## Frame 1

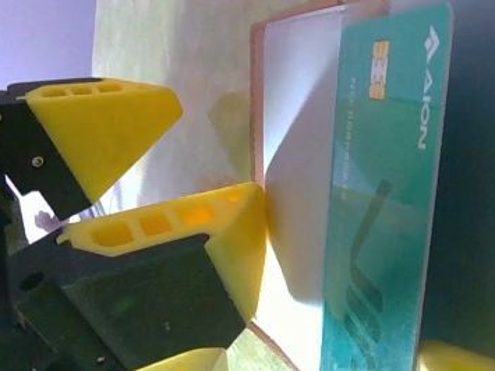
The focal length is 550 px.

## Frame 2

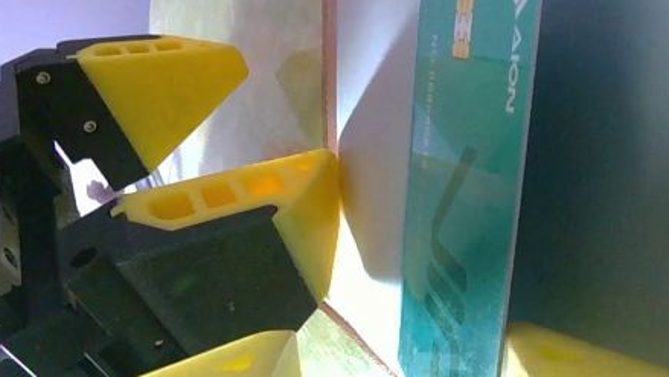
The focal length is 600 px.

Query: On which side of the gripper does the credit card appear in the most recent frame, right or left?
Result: right
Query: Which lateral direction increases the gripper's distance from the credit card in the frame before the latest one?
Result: left
